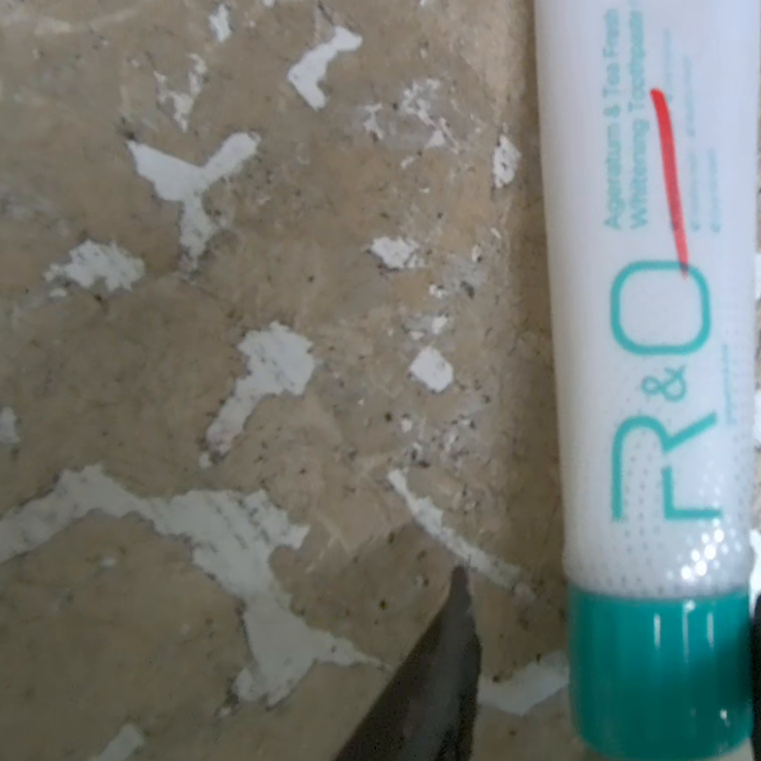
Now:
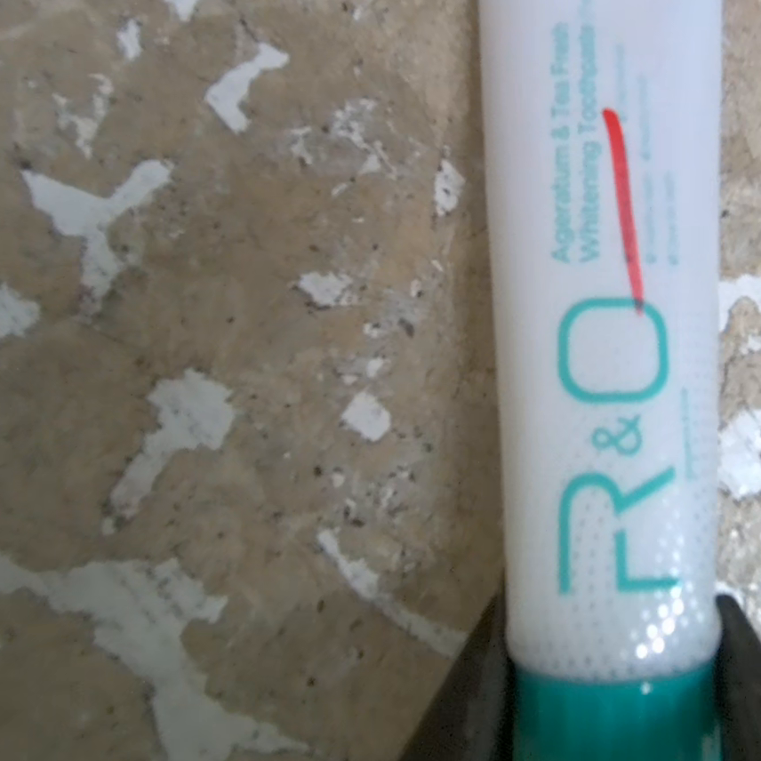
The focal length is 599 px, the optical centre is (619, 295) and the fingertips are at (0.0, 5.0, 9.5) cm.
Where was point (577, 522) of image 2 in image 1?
[628, 458]
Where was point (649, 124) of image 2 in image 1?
[693, 103]
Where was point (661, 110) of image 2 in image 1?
[705, 90]
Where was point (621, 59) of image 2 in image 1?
[668, 42]
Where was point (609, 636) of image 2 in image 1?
[657, 559]
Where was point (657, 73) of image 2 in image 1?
[701, 55]
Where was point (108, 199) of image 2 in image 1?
[202, 168]
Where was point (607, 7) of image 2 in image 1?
out of view
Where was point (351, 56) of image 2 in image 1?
[418, 39]
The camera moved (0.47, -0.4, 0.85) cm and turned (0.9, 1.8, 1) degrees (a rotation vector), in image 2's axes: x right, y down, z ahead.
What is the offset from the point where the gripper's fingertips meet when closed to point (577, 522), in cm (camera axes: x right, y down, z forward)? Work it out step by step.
Same point in image 1: (628, 458)
Lens distortion: small
Without the rotation = (628, 458) rotated by (-0.9, -1.8, -1) degrees = (612, 468)
Shift in y = 468 − 522 = -54 px
Pixels from centre = 468 − 295 = 173 px
Depth = (focal length × move down − pixels from centre × move ahead) / shift = (599 × (-0.4) − 173 × 0.85) / (-54) = (-239.6 − 147.05) / (-54) = -386.65 / (-54) = 7.2 cm
Right of the camera ≈ -0.5 cm
Down from the camera ≈ 2.5 cm
Offset = (right, down, depth) − fingertips = (-0.5, 2.5, 7.2) − (0.0, 5.0, 9.5) = (-0.5, -2.5, -2.3) cm
Between the fingers? no
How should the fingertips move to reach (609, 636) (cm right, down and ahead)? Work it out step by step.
Same point in image 1: (657, 559)
Lens distortion: small
Without the rotation = (657, 559) rotated by (-0.9, -1.8, -1) degrees = (643, 569)
Shift in y = 569 − 636 = -67 px
Pixels from centre = 569 − 295 = 274 px
Depth = (focal length × move down − pixels from centre × move ahead) / shift = (599 × (-0.4) − 274 × 0.85) / (-67) = (-239.6 − 232.9) / (-67) = -472.5 / (-67) = 7.1 cm
Right of the camera ≈ -0.1 cm
Down from the camera ≈ 3.8 cm
Offset = (right, down, depth) − fingertips = (-0.1, 3.8, 7.1) − (0.0, 5.0, 9.5) = (-0.1, -1.2, -2.4) cm
Between the fingers? no
